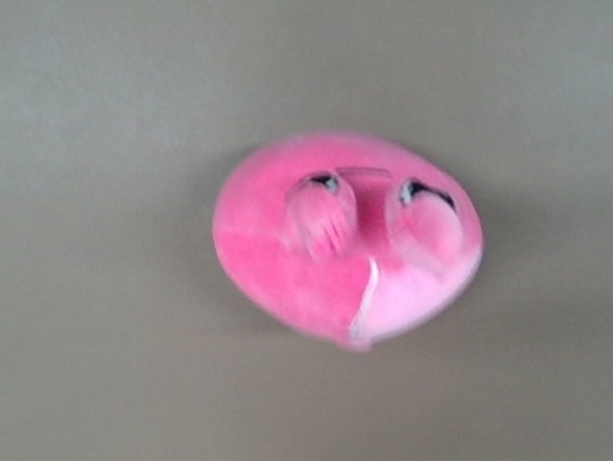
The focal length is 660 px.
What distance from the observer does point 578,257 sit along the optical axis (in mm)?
552

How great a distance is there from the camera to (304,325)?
0.461 meters

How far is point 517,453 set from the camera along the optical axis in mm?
573

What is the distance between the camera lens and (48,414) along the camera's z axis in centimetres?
56.6

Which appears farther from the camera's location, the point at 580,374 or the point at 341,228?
the point at 580,374

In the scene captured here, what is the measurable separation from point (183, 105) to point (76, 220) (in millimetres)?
130

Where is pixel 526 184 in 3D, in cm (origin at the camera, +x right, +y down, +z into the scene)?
(18.0, -3.7, 54.4)

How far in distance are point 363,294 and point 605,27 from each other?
29.7cm

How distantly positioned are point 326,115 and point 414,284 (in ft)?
0.568

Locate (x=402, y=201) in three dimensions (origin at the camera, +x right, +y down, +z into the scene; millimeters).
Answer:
(56, -16, 385)

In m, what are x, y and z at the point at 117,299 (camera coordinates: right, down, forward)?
(-0.162, 0.059, 0.554)

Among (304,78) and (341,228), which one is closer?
(341,228)

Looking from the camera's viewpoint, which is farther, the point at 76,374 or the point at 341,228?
the point at 76,374

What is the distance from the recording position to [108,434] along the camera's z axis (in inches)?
22.39

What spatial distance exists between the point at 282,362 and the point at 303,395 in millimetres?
36

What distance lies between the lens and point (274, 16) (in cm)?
52.7

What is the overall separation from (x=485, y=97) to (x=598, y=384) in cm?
26.7

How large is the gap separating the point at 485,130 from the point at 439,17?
95mm

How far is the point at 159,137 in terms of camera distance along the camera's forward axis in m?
0.538

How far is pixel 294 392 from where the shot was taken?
22.24 inches

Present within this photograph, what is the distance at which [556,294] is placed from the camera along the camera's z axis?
1.822 ft
